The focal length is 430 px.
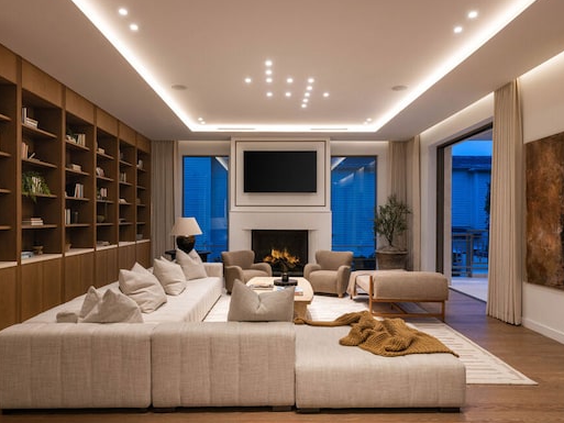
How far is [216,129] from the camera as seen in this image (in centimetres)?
839

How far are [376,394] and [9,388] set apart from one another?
232 cm

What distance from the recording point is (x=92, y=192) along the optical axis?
6330 millimetres

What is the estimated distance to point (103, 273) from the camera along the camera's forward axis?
262 inches

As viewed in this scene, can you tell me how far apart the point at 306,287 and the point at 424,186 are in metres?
3.99

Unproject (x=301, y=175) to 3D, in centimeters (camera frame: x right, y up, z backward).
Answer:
(40, 73, -875)

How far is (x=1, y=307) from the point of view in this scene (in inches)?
159

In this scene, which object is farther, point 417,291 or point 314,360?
point 417,291

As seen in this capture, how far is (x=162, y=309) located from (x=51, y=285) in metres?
1.80

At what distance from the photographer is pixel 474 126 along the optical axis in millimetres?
6539

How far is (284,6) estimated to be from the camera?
365 cm

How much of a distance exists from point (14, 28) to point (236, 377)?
3.53 m

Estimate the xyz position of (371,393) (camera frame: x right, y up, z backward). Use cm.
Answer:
(57, -117, -273)

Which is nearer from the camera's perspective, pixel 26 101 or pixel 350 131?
pixel 26 101

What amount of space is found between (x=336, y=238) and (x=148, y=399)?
7088mm

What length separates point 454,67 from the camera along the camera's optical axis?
485cm

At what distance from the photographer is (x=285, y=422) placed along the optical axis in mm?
2638

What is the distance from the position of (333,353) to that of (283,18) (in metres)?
2.88

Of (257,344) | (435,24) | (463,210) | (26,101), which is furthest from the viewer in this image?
(463,210)

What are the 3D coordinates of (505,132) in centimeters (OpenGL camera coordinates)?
(277, 98, -539)

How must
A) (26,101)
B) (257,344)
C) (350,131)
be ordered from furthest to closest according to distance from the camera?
(350,131), (26,101), (257,344)

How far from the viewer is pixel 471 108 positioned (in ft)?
21.6

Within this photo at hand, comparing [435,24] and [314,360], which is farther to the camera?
[435,24]
